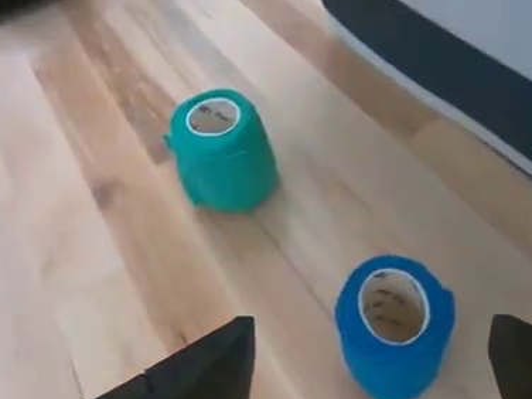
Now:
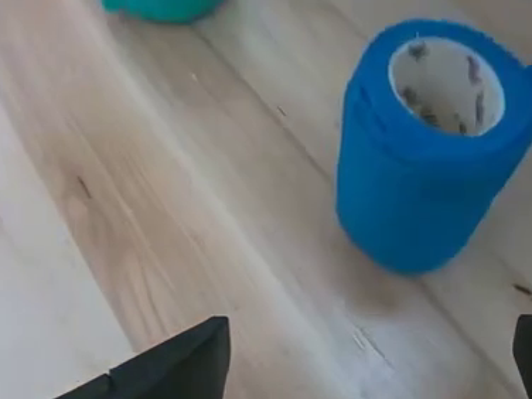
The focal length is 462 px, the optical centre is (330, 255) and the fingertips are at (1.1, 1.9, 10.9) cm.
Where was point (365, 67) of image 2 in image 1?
[345, 293]
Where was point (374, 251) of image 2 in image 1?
[368, 388]
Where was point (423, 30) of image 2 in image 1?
[384, 264]
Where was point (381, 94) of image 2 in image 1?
[353, 314]
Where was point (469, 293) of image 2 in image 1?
out of view
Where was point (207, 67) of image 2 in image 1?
[263, 248]
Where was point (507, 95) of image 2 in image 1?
[431, 309]
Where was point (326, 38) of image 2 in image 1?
[347, 218]
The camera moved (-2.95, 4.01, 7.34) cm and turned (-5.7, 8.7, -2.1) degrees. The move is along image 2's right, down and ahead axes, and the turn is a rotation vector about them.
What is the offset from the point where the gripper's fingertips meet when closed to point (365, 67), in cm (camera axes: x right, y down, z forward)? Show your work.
Same point in image 1: (345, 293)
Lens distortion: small
Corrected for the turn = (345, 293) rotated by (5.7, -8.7, 2.1) degrees = (274, 246)
Parallax in y = 246 - 67 = 179 px
Pixels from centre = 246 - 255 = -9 px
Depth = (focal length * move down - pixels from centre * move ahead) / parallax = (462 * 4.01 - (-9) * 7.34) / 179 = (1852.62 - (-66.06)) / 179 = 1918.68 / 179 = 10.7 cm
Right of the camera = (x - centre x) * depth / focal length = (365 - 330) * 10.7 / 462 = 0.8 cm
Down from the camera = (y - centre y) * depth / focal length = (67 - 255) * 10.7 / 462 = -4.4 cm
Offset = (right, down, depth) - fingertips = (0.8, -4.4, 10.7) - (1.1, 1.9, 10.9) = (-0.3, -6.3, -0.2) cm
Would the fingertips close on that exact spot? no
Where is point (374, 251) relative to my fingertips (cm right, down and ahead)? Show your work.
Same point in image 1: (368, 388)
Lens distortion: small
Corrected for the turn = (368, 388) rotated by (5.7, -8.7, 2.1) degrees = (294, 339)
Parallax in y = 339 - 251 = 88 px
Pixels from centre = 339 - 255 = 84 px
Depth = (focal length * move down - pixels from centre * move ahead) / parallax = (462 * 4.01 - 84 * 7.34) / 88 = (1852.62 - 616.56) / 88 = 1236.06 / 88 = 14.0 cm
Right of the camera = (x - centre x) * depth / focal length = (374 - 330) * 14.0 / 462 = 1.3 cm
Down from the camera = (y - centre y) * depth / focal length = (251 - 255) * 14.0 / 462 = -0.1 cm
Offset = (right, down, depth) - fingertips = (1.3, -0.1, 14.0) - (1.1, 1.9, 10.9) = (0.2, -2.0, 3.1) cm
Would the fingertips close on that exact spot? no
